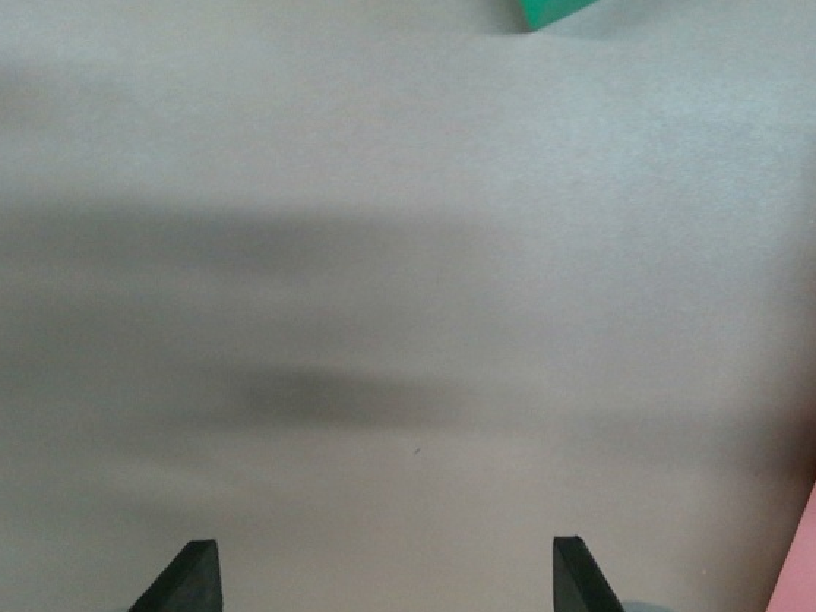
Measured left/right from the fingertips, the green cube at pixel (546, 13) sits 6 centimetres to the right.
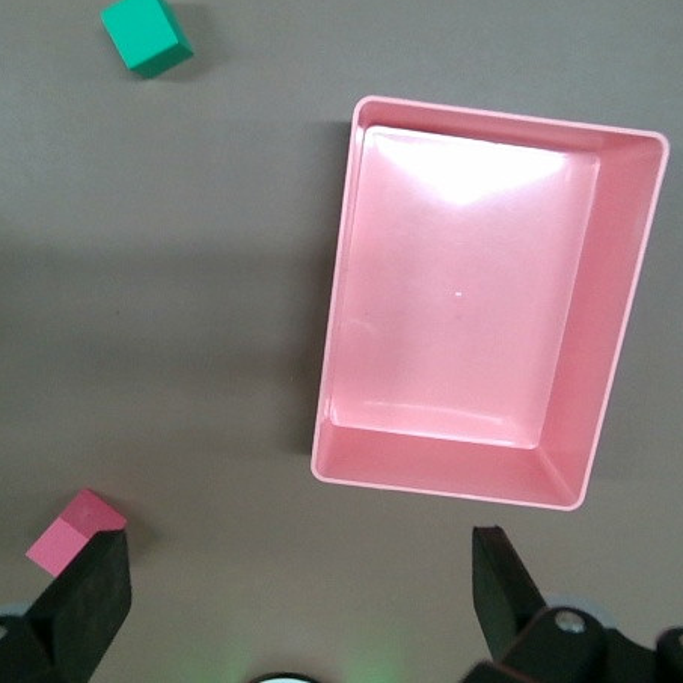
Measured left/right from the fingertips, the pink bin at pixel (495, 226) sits 16 centimetres to the right.
